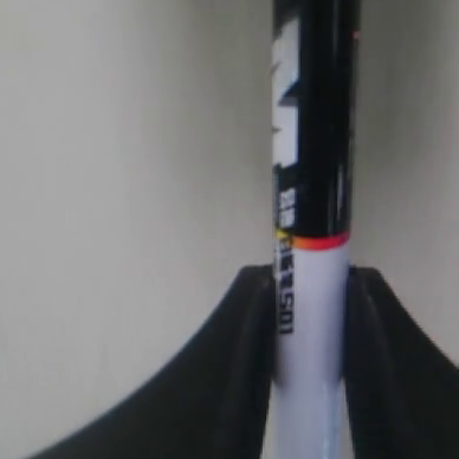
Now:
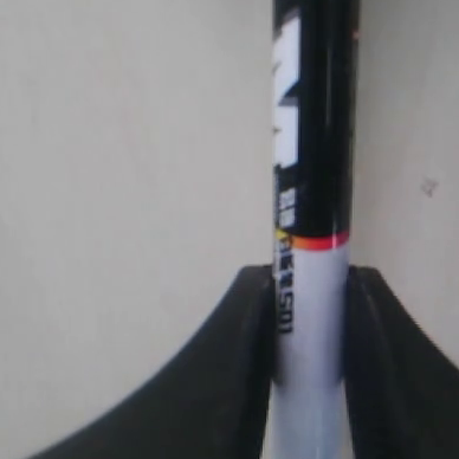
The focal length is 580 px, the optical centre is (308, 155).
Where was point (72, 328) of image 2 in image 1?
out of view
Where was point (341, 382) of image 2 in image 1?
moved
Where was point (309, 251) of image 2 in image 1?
moved
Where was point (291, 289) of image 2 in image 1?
moved
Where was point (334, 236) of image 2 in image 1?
moved
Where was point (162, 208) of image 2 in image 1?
out of view
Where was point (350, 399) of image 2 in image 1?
on the gripper
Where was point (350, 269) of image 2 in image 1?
on the gripper
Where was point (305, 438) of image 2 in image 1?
moved
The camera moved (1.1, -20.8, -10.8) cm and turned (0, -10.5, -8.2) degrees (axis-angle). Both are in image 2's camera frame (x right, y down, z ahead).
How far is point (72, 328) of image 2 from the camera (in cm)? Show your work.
In image 1: out of view, so can't triangulate
Depth by eye ≈ 19.8 cm
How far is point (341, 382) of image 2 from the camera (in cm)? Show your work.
In image 1: it moved, so can't triangulate
Depth by eye ≈ 10.7 cm
